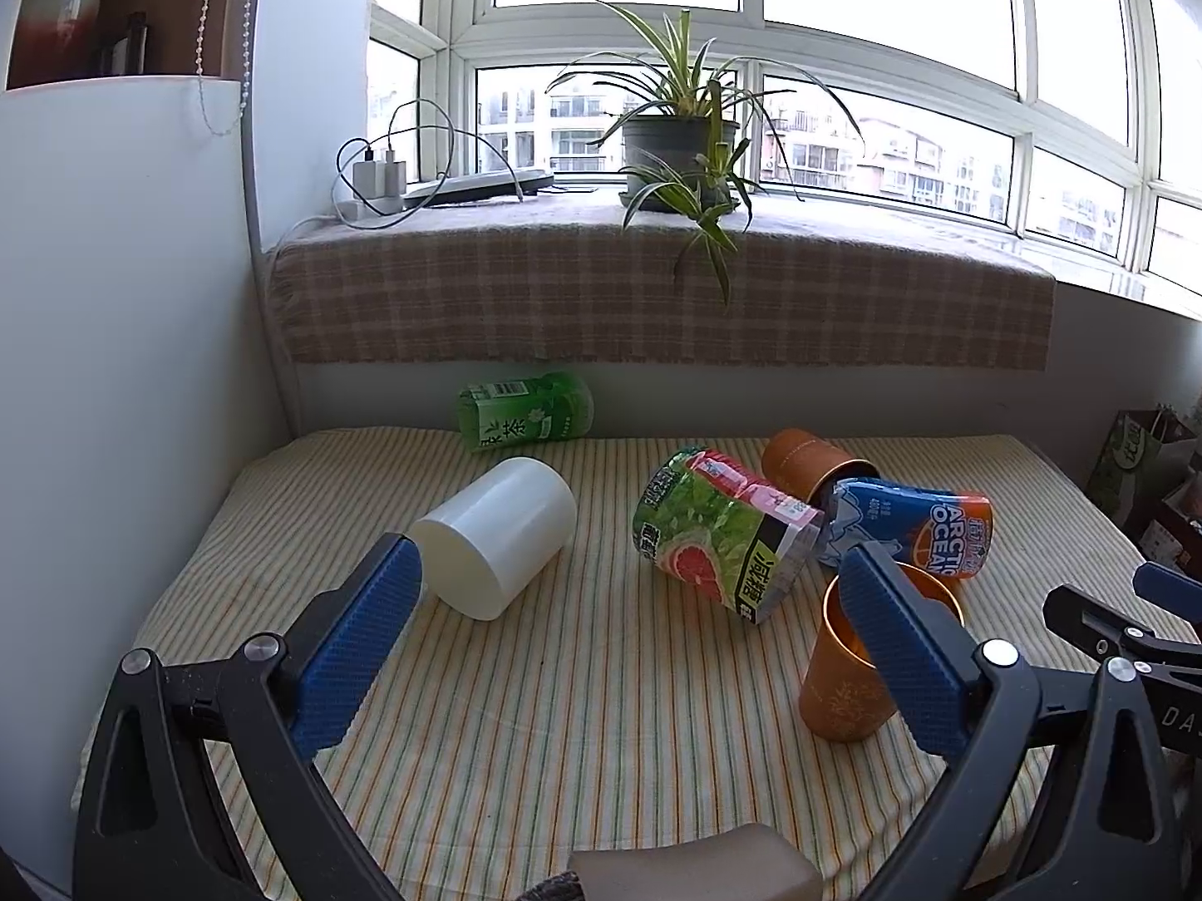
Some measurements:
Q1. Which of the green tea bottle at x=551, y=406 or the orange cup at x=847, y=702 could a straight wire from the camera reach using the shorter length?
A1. the orange cup

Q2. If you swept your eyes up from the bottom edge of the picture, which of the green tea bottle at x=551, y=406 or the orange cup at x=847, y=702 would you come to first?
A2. the orange cup

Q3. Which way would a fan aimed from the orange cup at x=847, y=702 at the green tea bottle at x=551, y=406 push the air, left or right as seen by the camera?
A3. left

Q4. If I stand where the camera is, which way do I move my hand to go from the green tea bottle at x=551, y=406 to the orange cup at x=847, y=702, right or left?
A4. right

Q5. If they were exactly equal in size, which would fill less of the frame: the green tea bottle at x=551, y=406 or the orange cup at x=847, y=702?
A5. the green tea bottle

